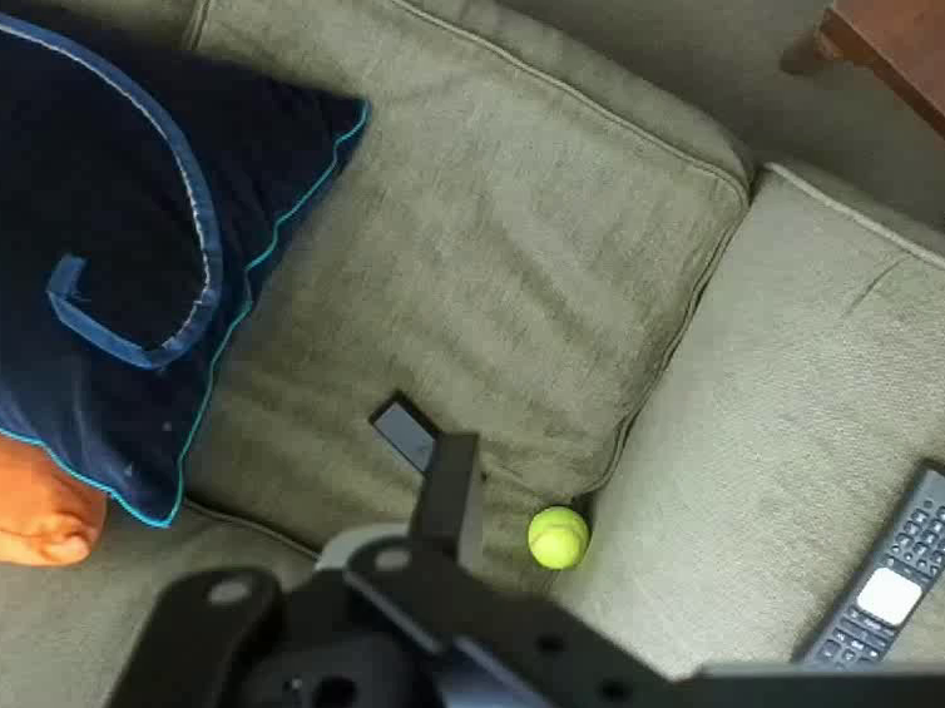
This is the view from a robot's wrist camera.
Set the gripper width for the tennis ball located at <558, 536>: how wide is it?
42 millimeters
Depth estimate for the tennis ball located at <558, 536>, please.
610 millimeters
